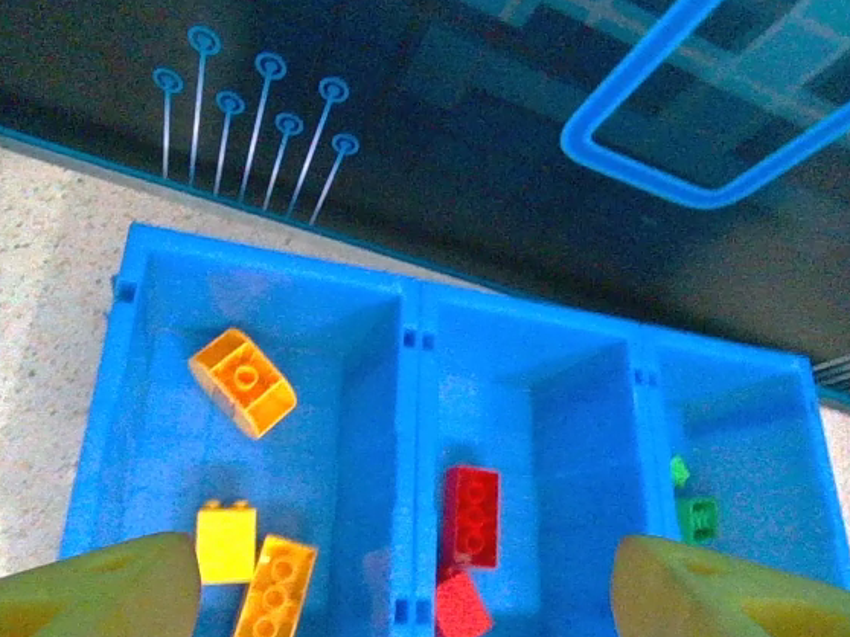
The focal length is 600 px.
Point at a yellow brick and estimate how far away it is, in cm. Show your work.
Pixel: (270, 611)
Edges: (247, 593), (301, 608)
Apparent size = √((301 − 247)² + (608 − 593)²) = 56 px
Physical size ≈ 3.2 cm
Depth = focal length × physical size / apparent size = 600 × 3.2 / 56 = 34.3 cm
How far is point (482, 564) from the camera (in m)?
0.382
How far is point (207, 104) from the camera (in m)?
0.363
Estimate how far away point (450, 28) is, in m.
0.293
